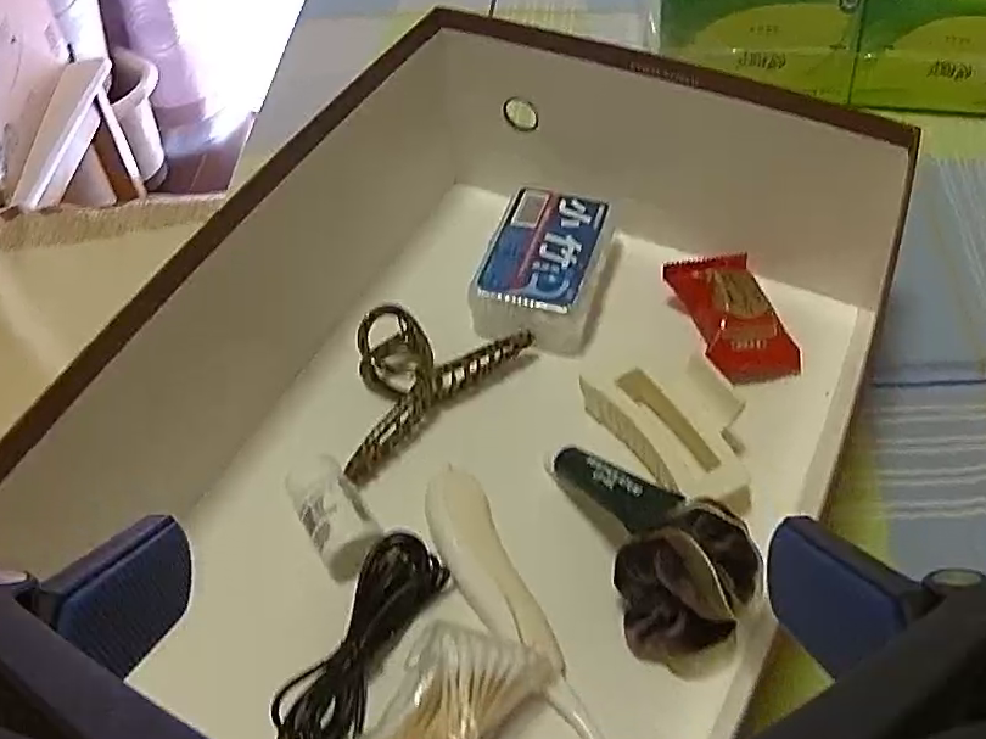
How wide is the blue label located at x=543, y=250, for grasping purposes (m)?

0.049

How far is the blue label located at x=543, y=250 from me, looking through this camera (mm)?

444

